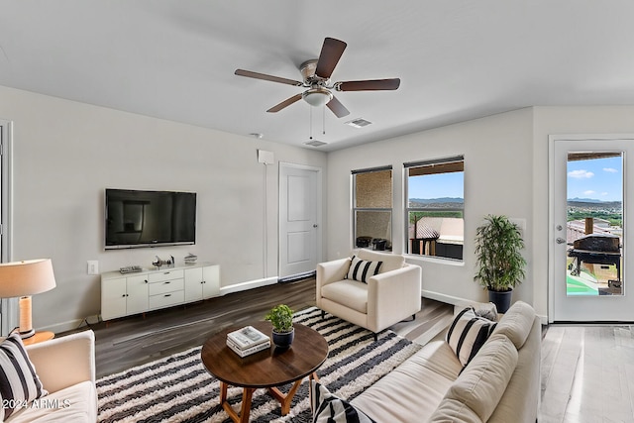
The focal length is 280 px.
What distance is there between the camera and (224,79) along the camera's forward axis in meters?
2.63

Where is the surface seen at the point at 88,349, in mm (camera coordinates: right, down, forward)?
(-1325, 799, 1646)

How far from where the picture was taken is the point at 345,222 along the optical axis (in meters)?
5.57

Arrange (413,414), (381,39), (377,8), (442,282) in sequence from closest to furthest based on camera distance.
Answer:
(413,414) < (377,8) < (381,39) < (442,282)

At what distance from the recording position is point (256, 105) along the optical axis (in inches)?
129

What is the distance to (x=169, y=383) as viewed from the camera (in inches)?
83.0

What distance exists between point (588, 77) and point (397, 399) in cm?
316

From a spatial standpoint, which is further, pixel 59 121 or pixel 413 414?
pixel 59 121

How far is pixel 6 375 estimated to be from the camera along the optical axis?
1.32m

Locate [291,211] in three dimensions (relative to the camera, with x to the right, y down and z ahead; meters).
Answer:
(-0.48, 0.00, 5.35)

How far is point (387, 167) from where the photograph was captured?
480 centimetres

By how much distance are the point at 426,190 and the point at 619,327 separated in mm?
2623

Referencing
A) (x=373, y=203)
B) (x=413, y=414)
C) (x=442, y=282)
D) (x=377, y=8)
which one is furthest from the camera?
(x=373, y=203)

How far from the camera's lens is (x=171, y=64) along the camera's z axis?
7.73 feet

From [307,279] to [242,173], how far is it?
229cm

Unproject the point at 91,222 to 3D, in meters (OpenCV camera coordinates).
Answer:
(-2.62, 0.13, 3.30)

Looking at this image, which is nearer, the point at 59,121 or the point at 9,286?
the point at 9,286

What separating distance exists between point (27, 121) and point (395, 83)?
364 centimetres

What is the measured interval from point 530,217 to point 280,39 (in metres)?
3.26

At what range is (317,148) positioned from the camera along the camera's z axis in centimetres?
550

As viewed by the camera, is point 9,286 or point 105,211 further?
point 105,211

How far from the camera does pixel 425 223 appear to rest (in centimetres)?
445

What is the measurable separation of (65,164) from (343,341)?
353 centimetres
